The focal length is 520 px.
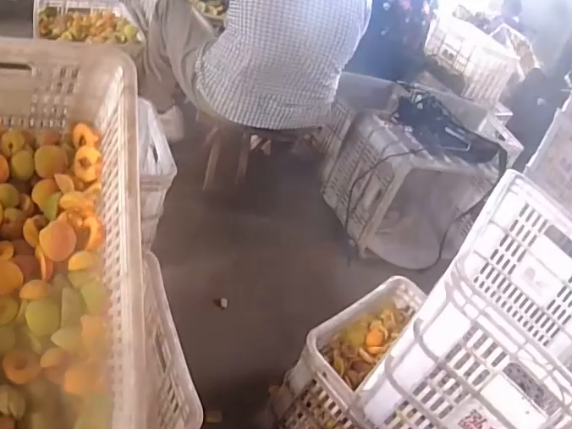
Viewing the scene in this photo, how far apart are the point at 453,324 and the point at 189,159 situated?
3.719 ft

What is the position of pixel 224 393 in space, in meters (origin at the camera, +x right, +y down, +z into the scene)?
(-0.113, 0.352, 0.987)

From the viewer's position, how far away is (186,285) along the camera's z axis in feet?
4.03

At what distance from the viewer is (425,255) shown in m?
1.56

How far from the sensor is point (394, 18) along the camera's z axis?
1891 millimetres

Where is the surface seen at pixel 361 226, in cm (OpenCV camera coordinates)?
(22.0, 3.2, 149.3)

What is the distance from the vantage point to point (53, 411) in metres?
0.54

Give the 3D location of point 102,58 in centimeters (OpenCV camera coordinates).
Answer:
(-22.8, -21.0, 63.4)

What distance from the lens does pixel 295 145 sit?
1789 millimetres

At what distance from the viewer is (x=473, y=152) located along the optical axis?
1.48 m

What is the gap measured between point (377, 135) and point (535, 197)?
587 mm

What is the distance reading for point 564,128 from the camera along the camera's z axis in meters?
1.76

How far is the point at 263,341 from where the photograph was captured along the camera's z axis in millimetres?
1103

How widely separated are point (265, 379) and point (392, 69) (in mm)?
1291

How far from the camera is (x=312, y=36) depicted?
45.83 inches
